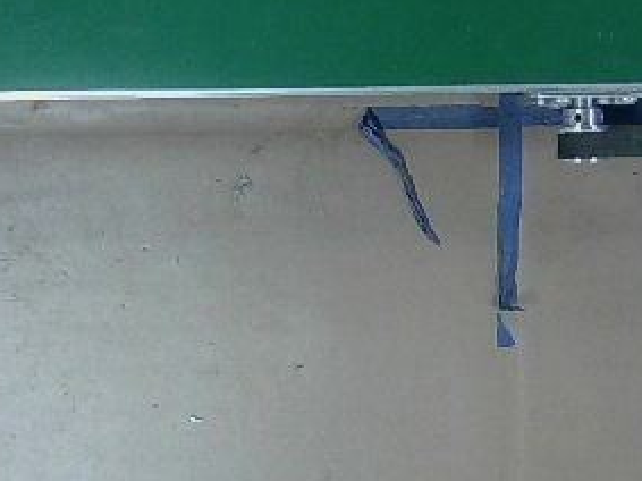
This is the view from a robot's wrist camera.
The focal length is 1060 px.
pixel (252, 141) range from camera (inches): 18.3
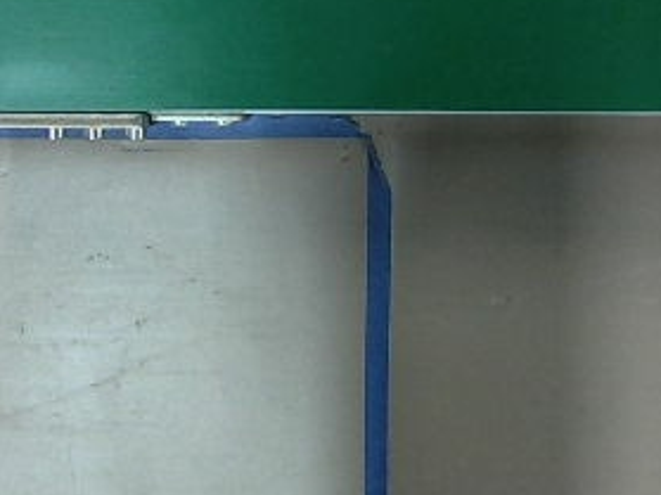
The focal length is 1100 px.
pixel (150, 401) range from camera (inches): 18.4
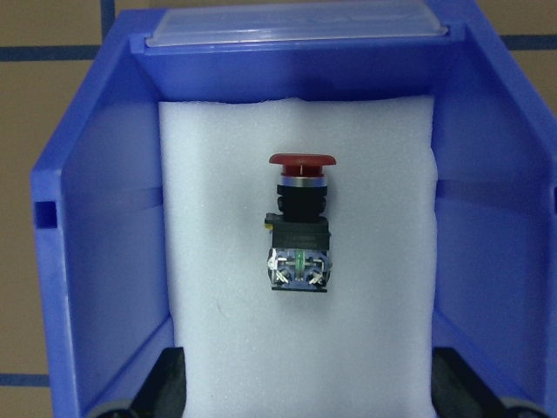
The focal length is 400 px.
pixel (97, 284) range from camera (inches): 7.1
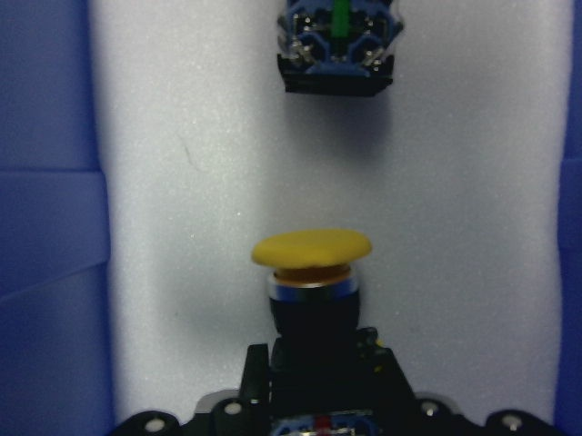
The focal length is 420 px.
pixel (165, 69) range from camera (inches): 6.0
